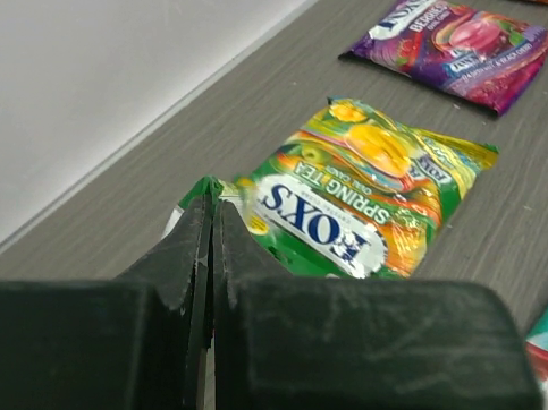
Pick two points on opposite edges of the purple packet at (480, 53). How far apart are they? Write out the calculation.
Real size ≈ 14.1 cm
Opposite edges: (387, 15), (534, 75)
Size in the image = √((534 − 387)² + (75 − 15)²) = 159 px
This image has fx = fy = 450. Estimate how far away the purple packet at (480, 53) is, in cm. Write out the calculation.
Depth = focal length × real size / size in the image = 450 × 14.1 / 159 = 39.9 cm
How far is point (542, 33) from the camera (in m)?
0.408
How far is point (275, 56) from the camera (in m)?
0.479
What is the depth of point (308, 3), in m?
0.554
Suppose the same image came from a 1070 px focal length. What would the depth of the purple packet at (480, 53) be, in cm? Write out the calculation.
Depth = focal length × real size / size in the image = 1070 × 14.1 / 159 = 94.9 cm
